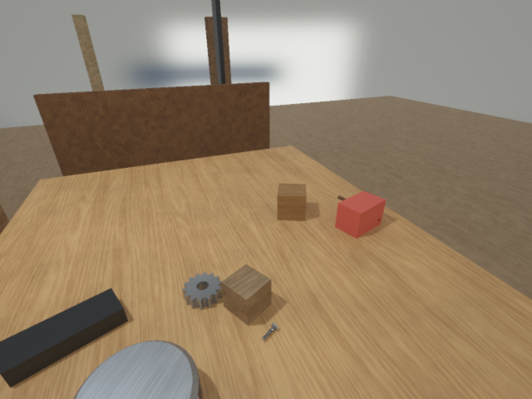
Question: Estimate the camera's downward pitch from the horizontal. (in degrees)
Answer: 28

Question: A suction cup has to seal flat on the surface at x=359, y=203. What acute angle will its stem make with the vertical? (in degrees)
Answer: 0

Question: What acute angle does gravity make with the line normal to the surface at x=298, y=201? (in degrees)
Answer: 90

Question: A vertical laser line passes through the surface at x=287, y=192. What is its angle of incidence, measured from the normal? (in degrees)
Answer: 2

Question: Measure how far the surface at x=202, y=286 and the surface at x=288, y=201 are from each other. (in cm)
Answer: 18.1

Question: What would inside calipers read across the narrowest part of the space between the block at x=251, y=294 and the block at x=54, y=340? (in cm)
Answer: 9.5

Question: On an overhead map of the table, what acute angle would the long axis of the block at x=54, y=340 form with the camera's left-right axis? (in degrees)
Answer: 43

